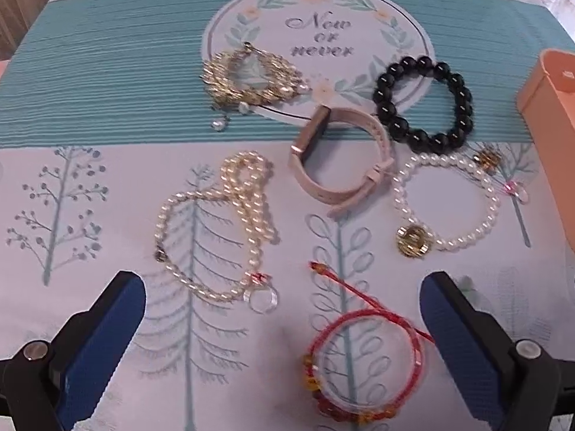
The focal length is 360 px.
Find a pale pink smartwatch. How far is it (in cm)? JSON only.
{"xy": [343, 200], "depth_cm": 21.4}
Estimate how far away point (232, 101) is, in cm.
25.4
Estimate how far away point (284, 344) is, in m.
0.177
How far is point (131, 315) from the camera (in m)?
0.100
